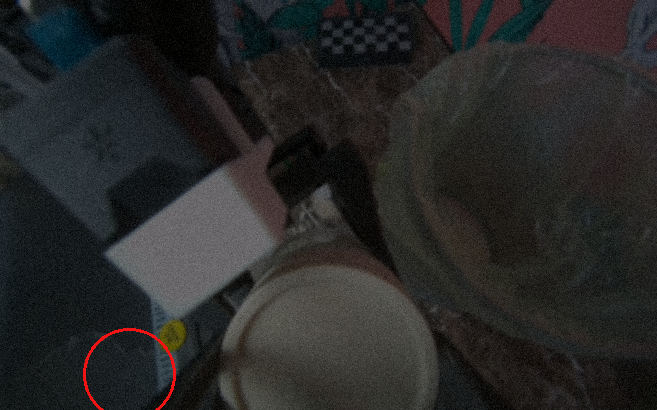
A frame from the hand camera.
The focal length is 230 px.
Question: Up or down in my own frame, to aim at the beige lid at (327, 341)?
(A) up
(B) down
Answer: (A)

